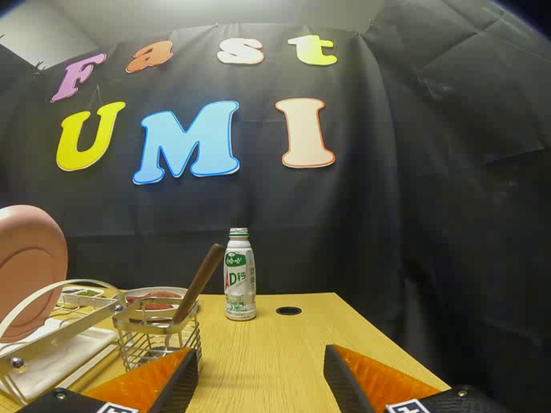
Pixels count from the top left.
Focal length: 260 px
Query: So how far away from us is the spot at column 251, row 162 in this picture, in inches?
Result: 30.2
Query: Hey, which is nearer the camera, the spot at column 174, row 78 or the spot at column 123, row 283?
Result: spot at column 123, row 283
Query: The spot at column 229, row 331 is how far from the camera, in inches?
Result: 15.3
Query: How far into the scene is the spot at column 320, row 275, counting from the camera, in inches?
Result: 27.7
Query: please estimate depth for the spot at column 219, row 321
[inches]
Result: 17.4
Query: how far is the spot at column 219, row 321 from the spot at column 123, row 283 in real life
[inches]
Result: 16.7
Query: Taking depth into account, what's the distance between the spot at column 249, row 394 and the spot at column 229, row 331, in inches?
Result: 7.7
